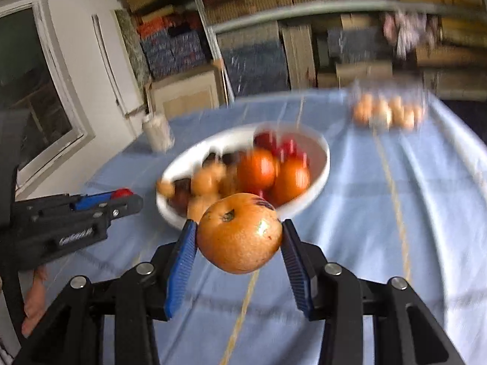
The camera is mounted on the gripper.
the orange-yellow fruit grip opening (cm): 4.2
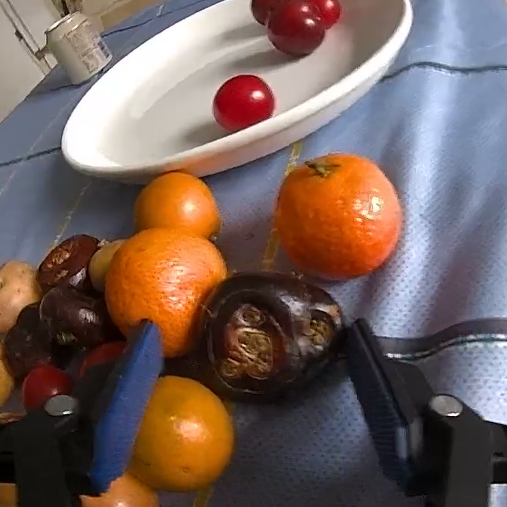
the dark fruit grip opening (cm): 4.2
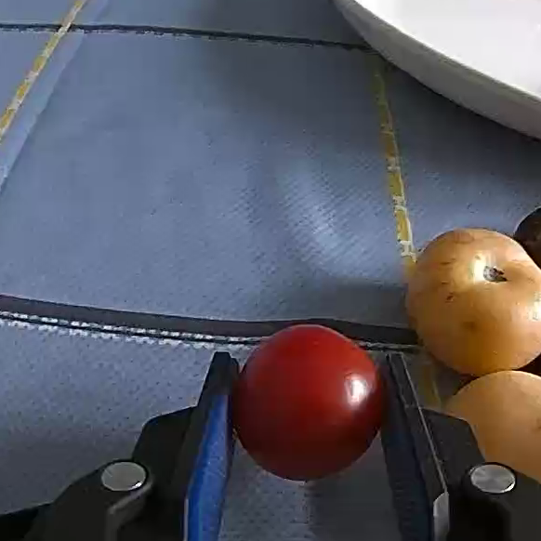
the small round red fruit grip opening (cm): 3.0
